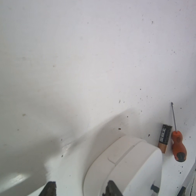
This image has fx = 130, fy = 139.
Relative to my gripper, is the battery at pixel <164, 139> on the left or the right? right
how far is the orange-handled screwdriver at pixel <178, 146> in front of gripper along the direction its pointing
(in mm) 163
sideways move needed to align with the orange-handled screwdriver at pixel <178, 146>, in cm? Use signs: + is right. +21.2
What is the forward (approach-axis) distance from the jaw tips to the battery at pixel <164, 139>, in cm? 12.6
